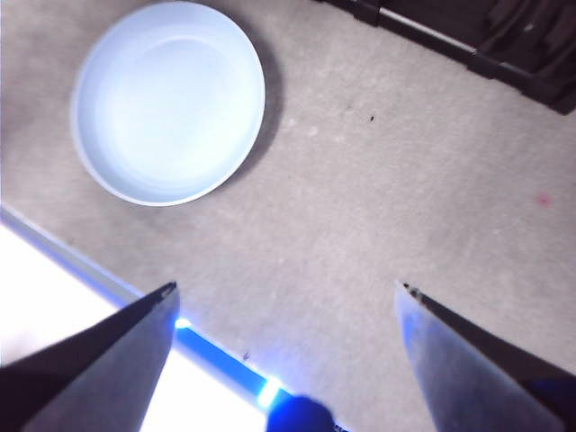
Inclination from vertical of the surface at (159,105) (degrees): 88°
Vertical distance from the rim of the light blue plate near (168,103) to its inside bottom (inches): 1 in
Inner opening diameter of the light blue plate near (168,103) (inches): 7 in
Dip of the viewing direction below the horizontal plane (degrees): 77°
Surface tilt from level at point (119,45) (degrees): 52°
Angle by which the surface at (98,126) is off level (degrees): 45°
